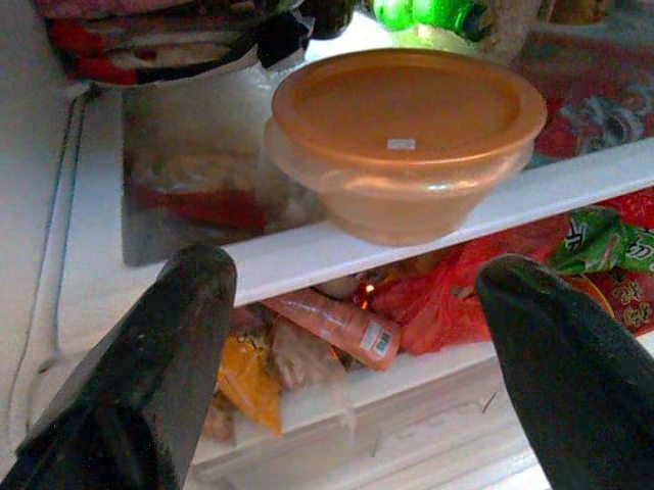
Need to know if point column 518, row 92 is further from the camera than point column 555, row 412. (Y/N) Y
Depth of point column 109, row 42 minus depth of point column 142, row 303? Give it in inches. 9.9 in
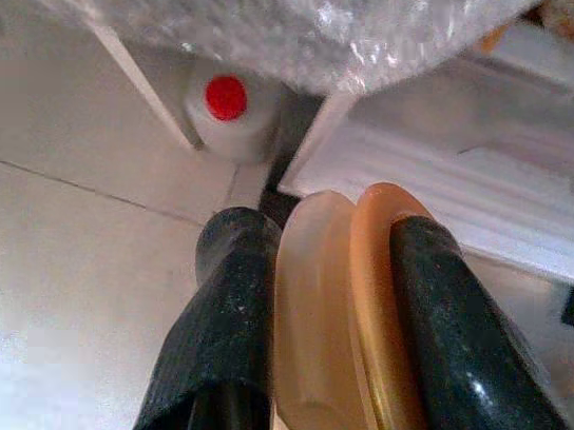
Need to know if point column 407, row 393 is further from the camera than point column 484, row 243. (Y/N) N
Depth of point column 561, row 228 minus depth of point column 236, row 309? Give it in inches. 22.1 in
